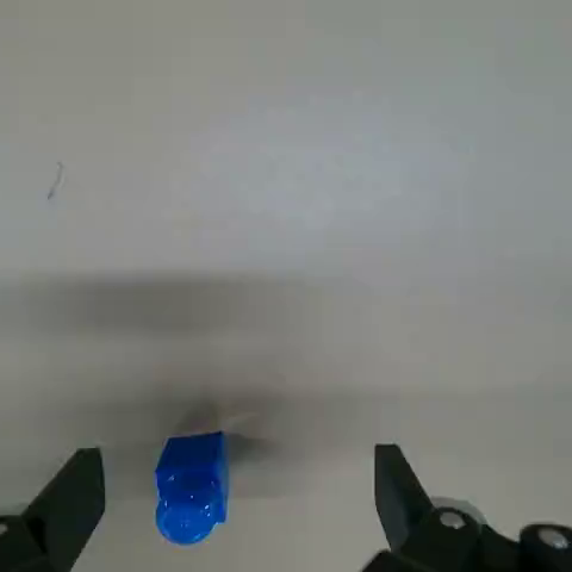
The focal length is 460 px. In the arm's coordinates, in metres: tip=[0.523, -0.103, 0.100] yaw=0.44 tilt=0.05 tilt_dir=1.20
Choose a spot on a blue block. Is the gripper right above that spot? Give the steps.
Blue block: at (191, 470)
Going straight down, the gripper lands at: (247, 375)
Gap right in the image ≈ -0.026 m
Gap up in the image ≈ -0.033 m
Image right, in the arm's axes = (cos(yaw), sin(yaw)) = (cos(0.44), sin(0.44)) = (0.905, 0.426)
Image up, in the arm's axes = (-sin(yaw), cos(yaw)) = (-0.426, 0.905)
Move = gap right * image right + gap up * image up = -0.026 * (0.905, 0.426) + (-0.033) * (-0.426, 0.905) = (-0.009, -0.041) m
Target = tip + move = (0.523, -0.103) + (-0.009, -0.041) = (0.514, -0.144) m
Length of the move = sqrt((-0.009)^2 + (-0.041)^2) = 0.042 m
Lined up (within 0.02 m)? 0.042 >= 0.02, so no
